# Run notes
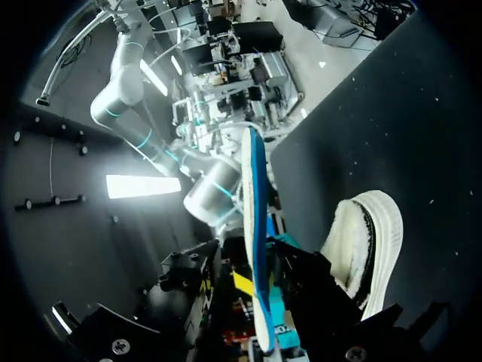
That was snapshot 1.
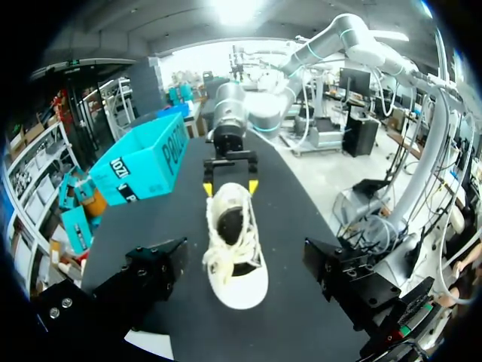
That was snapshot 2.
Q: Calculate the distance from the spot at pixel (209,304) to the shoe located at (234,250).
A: About 0.12 m
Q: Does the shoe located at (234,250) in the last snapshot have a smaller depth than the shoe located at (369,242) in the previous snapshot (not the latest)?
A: No
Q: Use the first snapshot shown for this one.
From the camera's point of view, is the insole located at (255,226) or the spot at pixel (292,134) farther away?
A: The spot at pixel (292,134)
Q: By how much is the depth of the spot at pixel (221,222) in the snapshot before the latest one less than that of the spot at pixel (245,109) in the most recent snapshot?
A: 0.07 m
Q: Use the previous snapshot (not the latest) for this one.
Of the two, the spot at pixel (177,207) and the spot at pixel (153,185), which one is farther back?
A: The spot at pixel (177,207)
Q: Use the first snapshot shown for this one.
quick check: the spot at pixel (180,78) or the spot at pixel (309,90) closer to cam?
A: The spot at pixel (309,90)
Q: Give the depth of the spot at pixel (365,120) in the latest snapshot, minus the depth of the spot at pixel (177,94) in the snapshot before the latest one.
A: -3.21 m
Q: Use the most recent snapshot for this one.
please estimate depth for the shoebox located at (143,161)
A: About 0.36 m
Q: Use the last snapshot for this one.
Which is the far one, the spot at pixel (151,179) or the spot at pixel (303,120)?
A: The spot at pixel (303,120)
